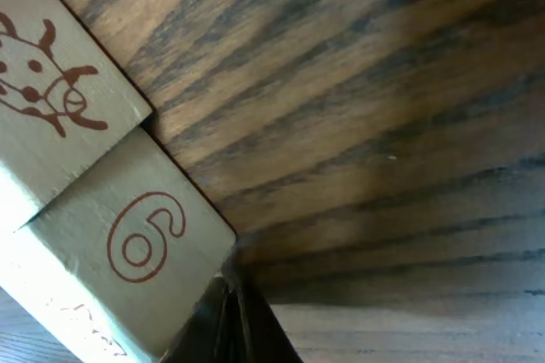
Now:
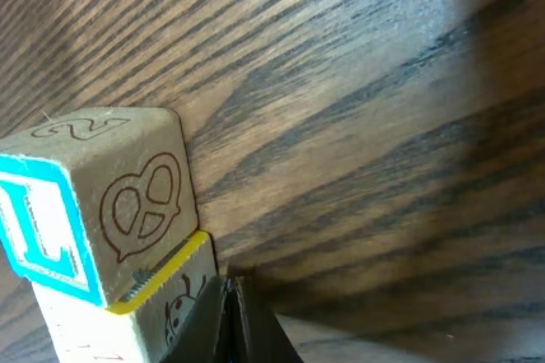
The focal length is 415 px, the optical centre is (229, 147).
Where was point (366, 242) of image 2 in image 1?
[276, 39]
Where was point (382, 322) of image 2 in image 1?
[309, 150]
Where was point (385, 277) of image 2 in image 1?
[305, 86]
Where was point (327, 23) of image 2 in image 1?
out of view
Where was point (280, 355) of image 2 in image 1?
on the gripper
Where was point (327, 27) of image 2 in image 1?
out of view
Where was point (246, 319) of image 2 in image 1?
on the gripper
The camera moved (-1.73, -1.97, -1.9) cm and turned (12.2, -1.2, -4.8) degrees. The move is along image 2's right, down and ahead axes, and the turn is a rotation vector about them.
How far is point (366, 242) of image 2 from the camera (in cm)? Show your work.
Same point in image 1: (276, 39)
Lens distortion: small
With the camera's turn undone = (276, 39) rotated by (-12.2, 1.2, 4.8) degrees = (288, 134)
Disparity in y = 134 - 242 = -108 px
Pixels from centre = 134 - 147 = -13 px
Depth = (focal length × move down - pixels from centre × move ahead) / disparity = (415 × (-1.97) - (-13) × (-1.9)) / (-108) = (-817.55 - 24.7) / (-108) = -842.25 / (-108) = 7.8 cm
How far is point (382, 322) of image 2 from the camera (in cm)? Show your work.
Same point in image 1: (309, 150)
Lens distortion: small
With the camera's turn undone = (309, 150) rotated by (-12.2, 1.2, 4.8) degrees = (316, 247)
Disparity in y = 247 - 322 = -75 px
Pixels from centre = 247 - 147 = 100 px
Depth = (focal length × move down - pixels from centre × move ahead) / disparity = (415 × (-1.97) - 100 × (-1.9)) / (-75) = (-817.55 - (-190)) / (-75) = -627.55 / (-75) = 8.4 cm
